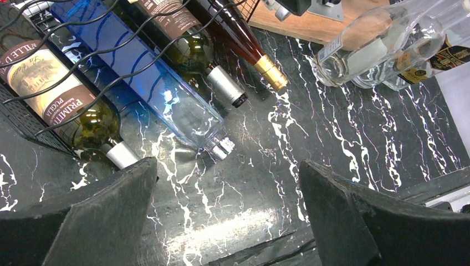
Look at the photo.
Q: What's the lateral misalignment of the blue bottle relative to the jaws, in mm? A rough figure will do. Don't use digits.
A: Fifty-three millimetres left.
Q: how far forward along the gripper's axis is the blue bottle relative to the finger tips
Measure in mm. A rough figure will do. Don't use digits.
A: One hundred forty-two millimetres.
